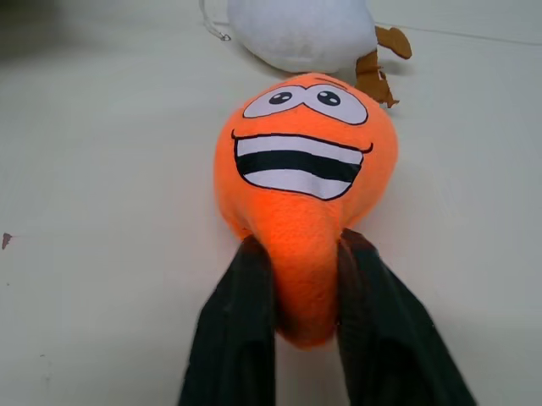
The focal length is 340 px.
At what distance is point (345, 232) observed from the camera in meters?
0.090

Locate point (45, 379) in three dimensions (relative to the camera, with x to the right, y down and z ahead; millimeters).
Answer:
(-73, 58, 109)

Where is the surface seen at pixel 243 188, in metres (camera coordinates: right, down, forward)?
(-0.006, -0.004, 0.096)

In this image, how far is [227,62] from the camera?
223mm

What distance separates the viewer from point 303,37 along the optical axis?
186 mm

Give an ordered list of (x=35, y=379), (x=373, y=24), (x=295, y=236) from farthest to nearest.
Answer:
(x=373, y=24)
(x=35, y=379)
(x=295, y=236)

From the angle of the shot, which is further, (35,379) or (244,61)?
(244,61)

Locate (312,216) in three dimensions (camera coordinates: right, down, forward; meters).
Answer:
(0.012, 0.004, 0.083)

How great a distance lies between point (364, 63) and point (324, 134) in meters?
0.117

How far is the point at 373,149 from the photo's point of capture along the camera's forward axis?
11.0 centimetres

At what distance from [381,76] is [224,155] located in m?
0.135

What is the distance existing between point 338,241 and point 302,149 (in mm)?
30

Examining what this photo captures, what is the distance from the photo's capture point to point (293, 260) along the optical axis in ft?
0.249

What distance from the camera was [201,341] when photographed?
62 millimetres

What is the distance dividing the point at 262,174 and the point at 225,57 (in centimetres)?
16.2

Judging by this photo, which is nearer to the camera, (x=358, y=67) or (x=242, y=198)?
(x=242, y=198)

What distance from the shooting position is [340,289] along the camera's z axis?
0.253 ft

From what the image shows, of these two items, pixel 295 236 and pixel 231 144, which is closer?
pixel 295 236

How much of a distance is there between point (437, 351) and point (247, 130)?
8.0cm

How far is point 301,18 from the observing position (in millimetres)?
182

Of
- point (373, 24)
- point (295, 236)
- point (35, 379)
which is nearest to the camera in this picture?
point (295, 236)

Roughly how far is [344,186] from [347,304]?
0.125 feet

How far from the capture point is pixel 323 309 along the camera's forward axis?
3.04 inches
